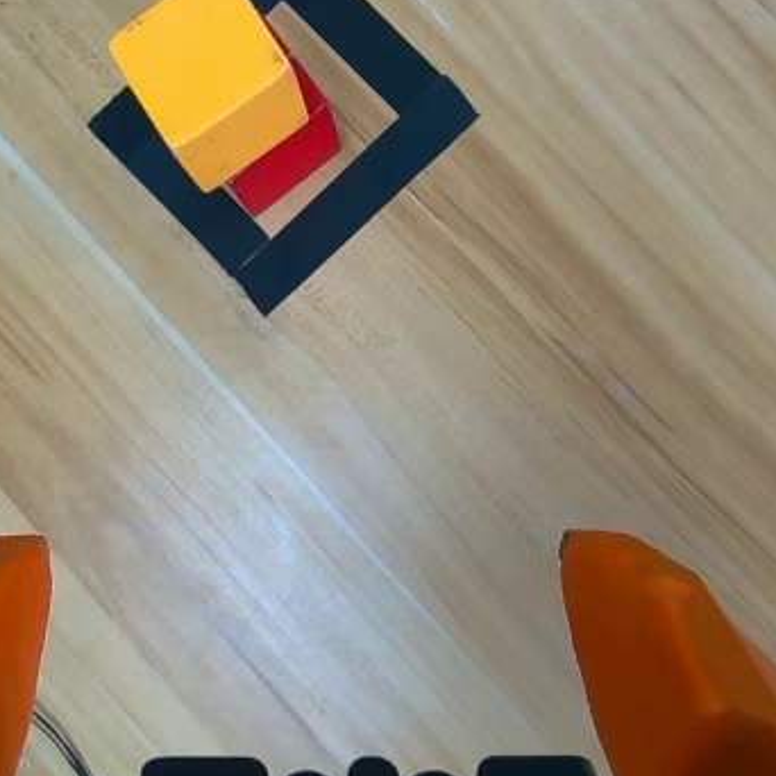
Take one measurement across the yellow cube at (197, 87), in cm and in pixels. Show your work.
Real size ~ 4.0 cm
Edge pixels: (150, 119), (272, 37)
Size in pixels = sqrt((272 - 150)**2 + (119 - 37)**2) = 147 px
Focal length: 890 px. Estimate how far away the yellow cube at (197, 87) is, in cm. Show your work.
Distance from the camera = focal length * real size / size in pixels = 890 * 4.0 / 147 = 24.2 cm
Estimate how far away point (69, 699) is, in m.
0.343
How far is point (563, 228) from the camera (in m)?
0.306
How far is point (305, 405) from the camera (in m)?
0.324
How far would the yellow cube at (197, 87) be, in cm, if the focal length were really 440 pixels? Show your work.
Distance from the camera = focal length * real size / size in pixels = 440 * 4.0 / 147 = 12.0 cm
